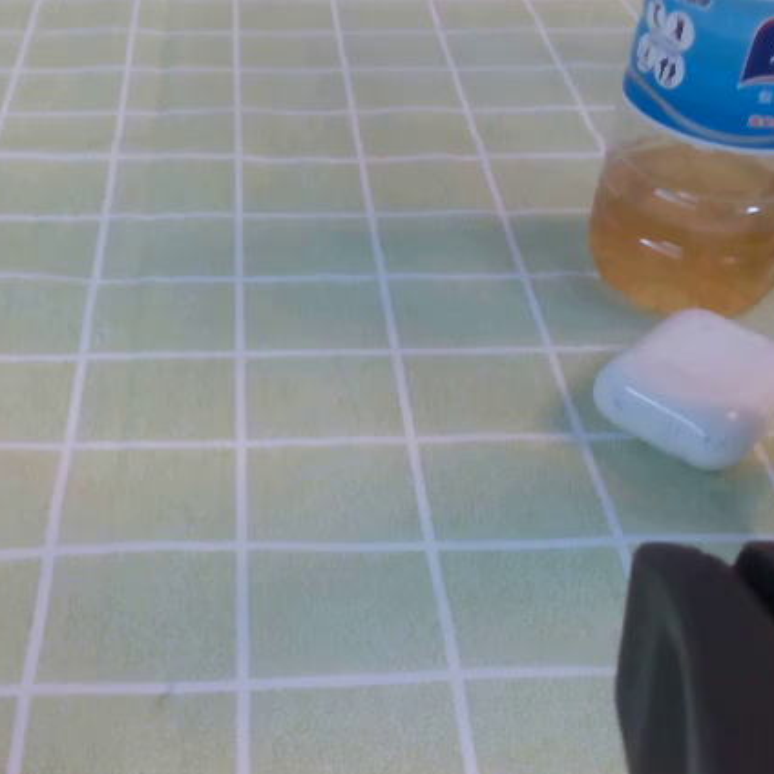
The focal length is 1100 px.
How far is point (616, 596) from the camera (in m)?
0.270
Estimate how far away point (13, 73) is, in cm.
47.8
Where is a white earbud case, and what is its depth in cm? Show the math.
Position in the image: (701, 384)
Opposite edges: (628, 351), (773, 423)
Apparent size = √((773 − 628)² + (423 − 351)²) = 162 px
Real size ≈ 4.2 cm
Depth = focal length × real size ÷ apparent size = 1100 × 4.2 ÷ 162 = 28.5 cm
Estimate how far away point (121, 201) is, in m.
0.403
